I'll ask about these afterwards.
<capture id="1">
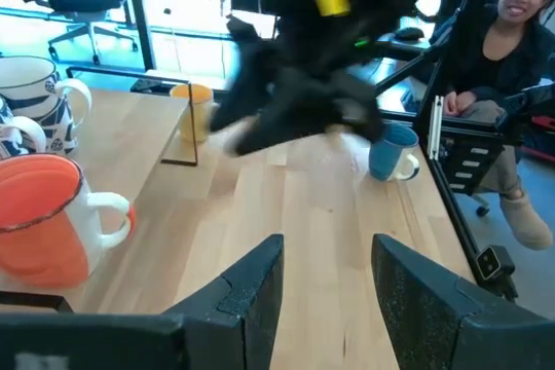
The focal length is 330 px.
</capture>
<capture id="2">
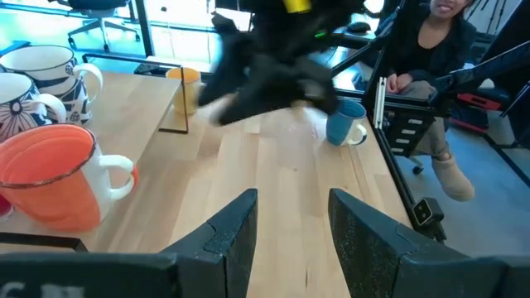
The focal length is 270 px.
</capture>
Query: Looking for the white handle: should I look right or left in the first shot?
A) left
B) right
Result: A
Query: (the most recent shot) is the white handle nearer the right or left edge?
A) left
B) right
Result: A
